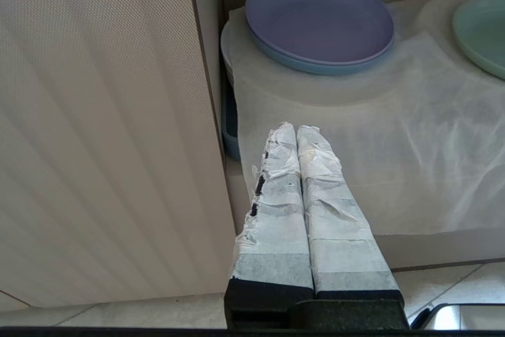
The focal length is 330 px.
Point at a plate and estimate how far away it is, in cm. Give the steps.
Position in the image: (318, 18)
Edge pixels: (246, 11), (393, 27)
Apparent size = sqrt((393 - 246)**2 + (27 - 11)**2) = 148 px
Real size ~ 19.3 cm
Depth = focal length * real size / apparent size = 330 * 19.3 / 148 = 43.0 cm
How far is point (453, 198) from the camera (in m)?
0.42
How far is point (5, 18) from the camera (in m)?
0.19
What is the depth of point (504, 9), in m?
0.48
